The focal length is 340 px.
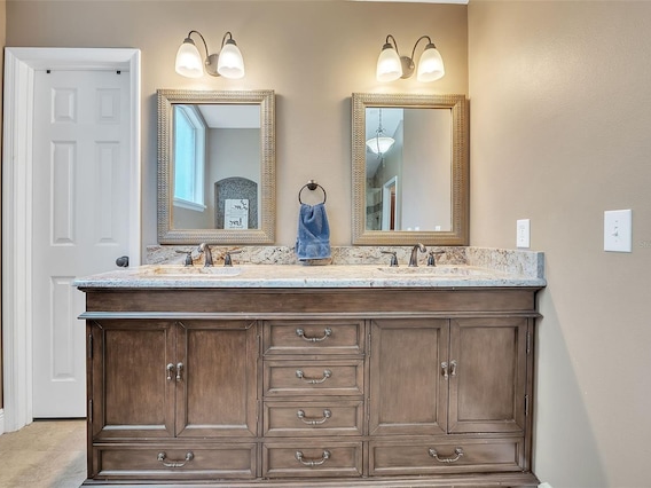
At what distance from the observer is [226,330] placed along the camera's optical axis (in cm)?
125

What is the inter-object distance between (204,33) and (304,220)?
1.12 metres

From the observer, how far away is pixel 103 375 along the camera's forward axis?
48.2 inches

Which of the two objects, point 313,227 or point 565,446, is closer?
point 565,446

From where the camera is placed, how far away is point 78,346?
6.07ft

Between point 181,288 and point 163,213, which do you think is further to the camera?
point 163,213

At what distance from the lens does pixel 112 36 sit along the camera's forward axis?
5.72 feet

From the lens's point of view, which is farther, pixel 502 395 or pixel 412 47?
pixel 412 47

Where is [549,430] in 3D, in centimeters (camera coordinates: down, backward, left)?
(68, -127, -81)

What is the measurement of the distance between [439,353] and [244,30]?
184cm

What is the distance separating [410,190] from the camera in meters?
1.82

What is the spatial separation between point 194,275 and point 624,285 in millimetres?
1521

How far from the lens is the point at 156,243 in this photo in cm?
177

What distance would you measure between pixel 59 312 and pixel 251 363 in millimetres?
1335

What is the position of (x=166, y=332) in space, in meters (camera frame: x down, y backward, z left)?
(0.33, -1.24, 0.59)

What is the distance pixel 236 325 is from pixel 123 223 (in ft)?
3.50

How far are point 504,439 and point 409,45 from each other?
6.26 ft

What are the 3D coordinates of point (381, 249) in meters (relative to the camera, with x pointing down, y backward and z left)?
(0.03, -1.84, -0.30)

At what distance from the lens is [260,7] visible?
1795 mm

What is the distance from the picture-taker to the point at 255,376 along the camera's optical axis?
1252mm

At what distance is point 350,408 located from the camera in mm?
1287
